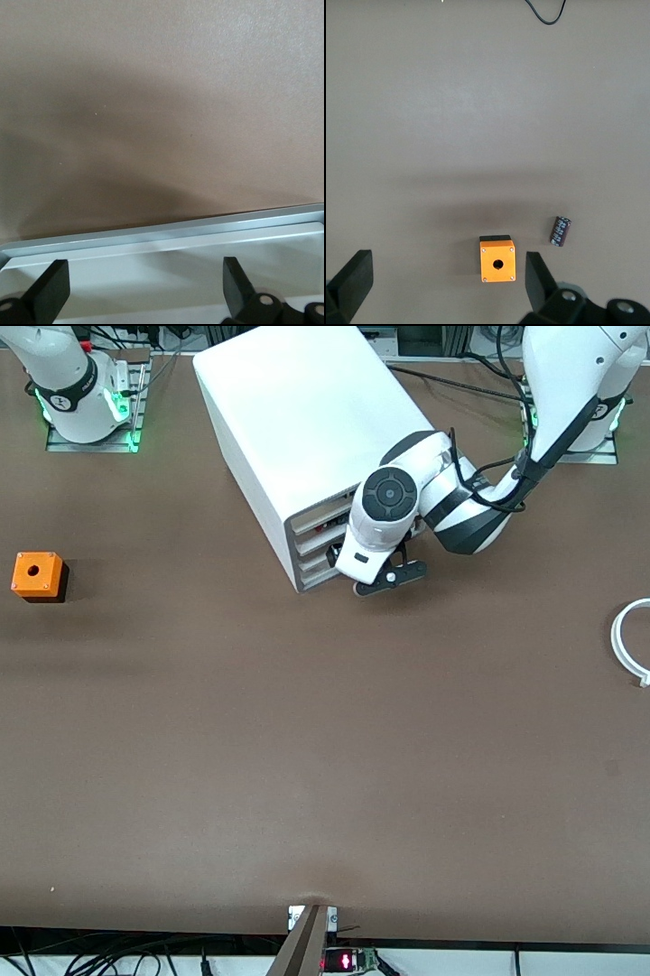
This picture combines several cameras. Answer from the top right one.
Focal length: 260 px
Measured from the camera, the button at x=498, y=260 is 566 mm away.
The surface at x=444, y=243 sits 600 mm from the camera.
As the crow flies, the button at x=498, y=260 to the surface at x=649, y=172 is 397 mm.
The camera is separated from the surface at x=635, y=201 by 623 mm.
A straight line from the surface at x=635, y=201 to the surface at x=444, y=243 would be 450 mm long.
